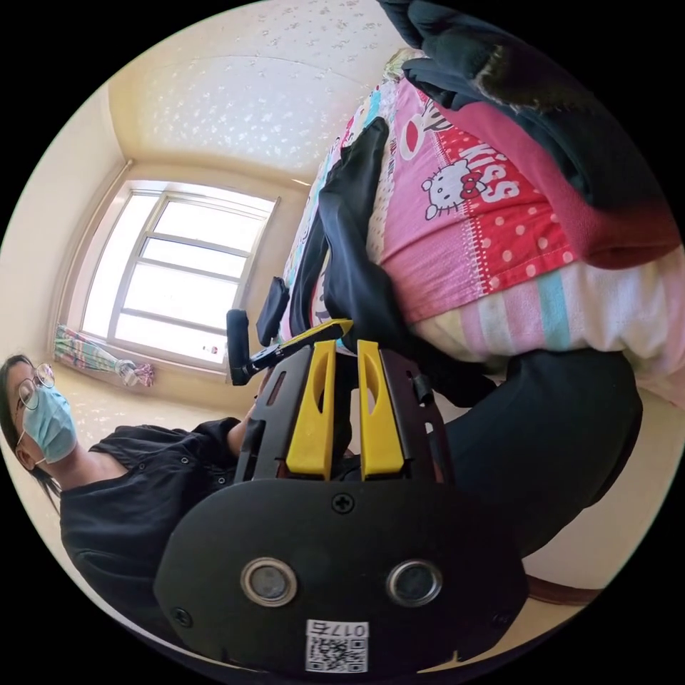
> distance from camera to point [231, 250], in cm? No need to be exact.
Somewhere near 166 cm.
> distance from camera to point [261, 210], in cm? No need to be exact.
I'd say 168 cm.
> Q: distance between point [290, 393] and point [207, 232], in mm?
That's roughly 2349 mm.
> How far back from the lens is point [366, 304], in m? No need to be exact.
It's 0.22 m away.
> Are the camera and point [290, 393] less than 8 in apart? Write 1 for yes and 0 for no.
1
